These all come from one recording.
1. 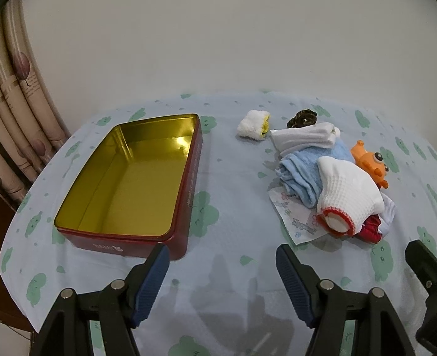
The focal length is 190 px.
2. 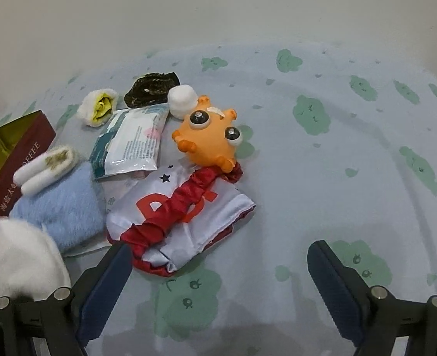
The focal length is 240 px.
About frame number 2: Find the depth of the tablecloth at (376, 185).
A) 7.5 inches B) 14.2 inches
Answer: A)
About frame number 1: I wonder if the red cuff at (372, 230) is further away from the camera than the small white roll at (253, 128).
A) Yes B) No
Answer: B)
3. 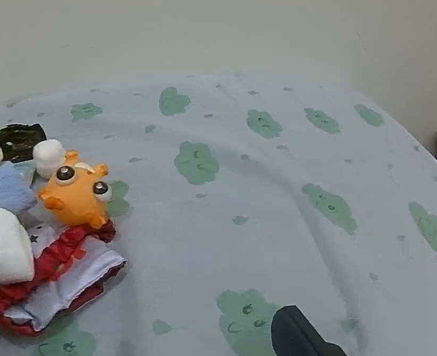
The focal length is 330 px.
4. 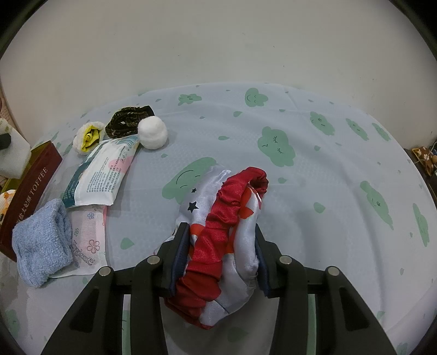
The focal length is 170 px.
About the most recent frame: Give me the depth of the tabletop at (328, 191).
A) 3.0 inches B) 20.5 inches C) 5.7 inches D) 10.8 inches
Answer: C)
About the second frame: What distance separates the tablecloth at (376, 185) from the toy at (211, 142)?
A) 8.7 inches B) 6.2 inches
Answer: B)
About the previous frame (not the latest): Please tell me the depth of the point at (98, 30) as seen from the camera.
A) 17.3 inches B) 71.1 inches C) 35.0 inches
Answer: A)
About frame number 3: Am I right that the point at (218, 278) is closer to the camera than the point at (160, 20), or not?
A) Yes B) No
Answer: A)
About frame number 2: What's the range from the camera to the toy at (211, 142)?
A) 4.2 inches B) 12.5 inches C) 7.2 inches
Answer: C)
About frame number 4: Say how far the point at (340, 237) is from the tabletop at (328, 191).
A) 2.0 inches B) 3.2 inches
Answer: A)
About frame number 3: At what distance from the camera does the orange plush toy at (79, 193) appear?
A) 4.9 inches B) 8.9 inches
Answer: B)
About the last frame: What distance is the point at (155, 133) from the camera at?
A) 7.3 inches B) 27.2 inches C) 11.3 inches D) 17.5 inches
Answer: A)
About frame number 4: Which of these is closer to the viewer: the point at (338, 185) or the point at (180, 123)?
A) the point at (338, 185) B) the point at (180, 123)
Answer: A)
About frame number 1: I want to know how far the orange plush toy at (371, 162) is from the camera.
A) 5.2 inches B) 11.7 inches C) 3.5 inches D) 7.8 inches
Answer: D)
